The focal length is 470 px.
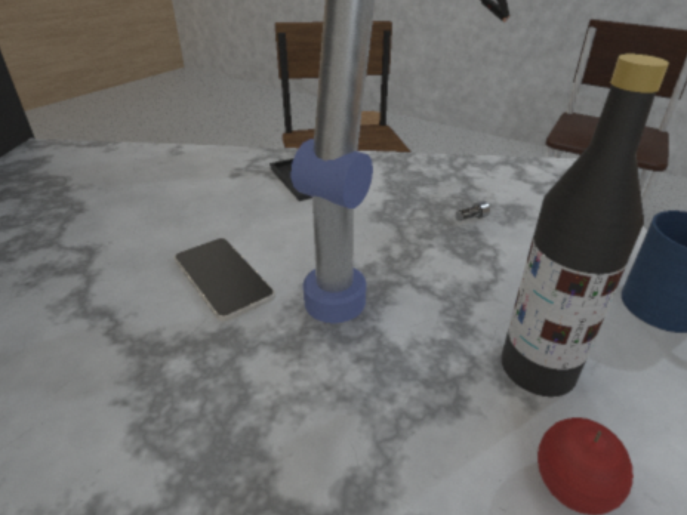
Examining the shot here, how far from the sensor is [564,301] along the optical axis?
0.371m

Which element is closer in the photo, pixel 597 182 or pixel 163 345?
pixel 597 182

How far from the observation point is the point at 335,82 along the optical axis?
0.388 m

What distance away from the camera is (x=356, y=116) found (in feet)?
1.334

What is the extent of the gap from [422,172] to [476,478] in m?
0.545

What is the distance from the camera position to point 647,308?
0.505m

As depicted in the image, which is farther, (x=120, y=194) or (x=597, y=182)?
(x=120, y=194)

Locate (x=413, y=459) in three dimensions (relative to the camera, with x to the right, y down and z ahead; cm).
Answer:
(5.9, 16.7, 39.5)

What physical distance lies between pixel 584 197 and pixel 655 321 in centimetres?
27.3

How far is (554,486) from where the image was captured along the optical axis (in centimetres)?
34.2

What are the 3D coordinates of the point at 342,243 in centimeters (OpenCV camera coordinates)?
(0.0, -1.5, 47.3)

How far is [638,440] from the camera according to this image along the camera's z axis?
15.83 inches

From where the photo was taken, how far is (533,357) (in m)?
0.420

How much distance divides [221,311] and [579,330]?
0.361m

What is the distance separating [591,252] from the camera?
338 millimetres

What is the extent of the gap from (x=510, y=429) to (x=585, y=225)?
0.197 m

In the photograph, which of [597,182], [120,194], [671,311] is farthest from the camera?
[120,194]

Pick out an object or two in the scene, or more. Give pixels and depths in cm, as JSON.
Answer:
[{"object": "bottle", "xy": [582, 241], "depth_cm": 33.7}, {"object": "mug", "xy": [686, 275], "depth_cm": 46.0}, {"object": "phone", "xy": [224, 278], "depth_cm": 57.1}]
